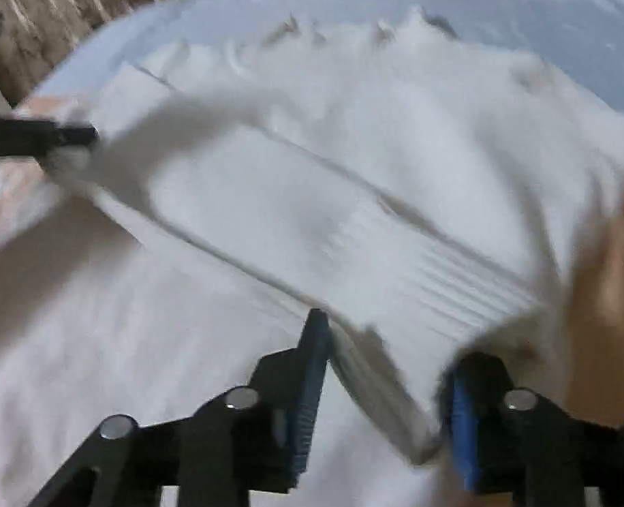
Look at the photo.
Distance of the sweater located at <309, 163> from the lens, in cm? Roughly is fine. 20 cm
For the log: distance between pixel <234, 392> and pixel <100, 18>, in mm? 1380 mm
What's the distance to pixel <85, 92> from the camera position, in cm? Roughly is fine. 43 cm
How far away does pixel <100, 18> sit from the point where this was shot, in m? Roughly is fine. 1.04 m
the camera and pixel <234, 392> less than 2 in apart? Nope
